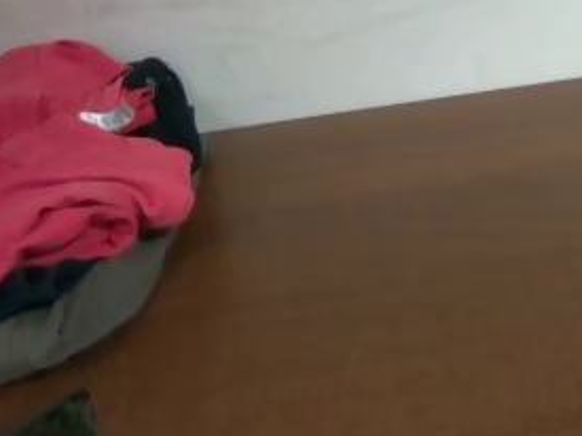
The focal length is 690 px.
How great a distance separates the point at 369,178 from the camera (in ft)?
1.691

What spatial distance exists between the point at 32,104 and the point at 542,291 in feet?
1.205

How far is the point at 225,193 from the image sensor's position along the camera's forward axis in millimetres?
538

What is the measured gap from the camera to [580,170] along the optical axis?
465 mm

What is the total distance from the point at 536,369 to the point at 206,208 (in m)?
0.281

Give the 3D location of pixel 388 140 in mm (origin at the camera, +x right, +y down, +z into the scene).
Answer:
(81, -64, 562)

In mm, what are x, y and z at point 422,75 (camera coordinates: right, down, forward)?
(119, -130, 610)

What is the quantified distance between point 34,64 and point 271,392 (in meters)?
0.349

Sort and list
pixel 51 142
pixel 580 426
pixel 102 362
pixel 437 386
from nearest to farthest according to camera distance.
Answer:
pixel 580 426 < pixel 437 386 < pixel 102 362 < pixel 51 142

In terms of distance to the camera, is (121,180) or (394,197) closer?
(121,180)

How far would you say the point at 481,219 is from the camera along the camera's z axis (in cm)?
43.9

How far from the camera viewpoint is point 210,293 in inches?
17.04

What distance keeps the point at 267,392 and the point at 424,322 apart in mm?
88

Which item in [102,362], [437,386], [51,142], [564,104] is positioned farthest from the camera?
[564,104]

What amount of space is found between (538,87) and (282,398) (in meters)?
0.400

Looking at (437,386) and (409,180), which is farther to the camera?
(409,180)

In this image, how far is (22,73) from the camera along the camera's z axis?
1.832 ft

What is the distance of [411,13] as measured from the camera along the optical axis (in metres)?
0.582

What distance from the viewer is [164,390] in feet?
1.216

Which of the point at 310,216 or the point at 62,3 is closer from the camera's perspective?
the point at 310,216

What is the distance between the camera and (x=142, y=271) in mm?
431

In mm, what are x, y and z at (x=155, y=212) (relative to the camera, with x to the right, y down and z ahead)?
(-77, -4, 433)

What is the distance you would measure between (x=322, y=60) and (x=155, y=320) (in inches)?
11.41
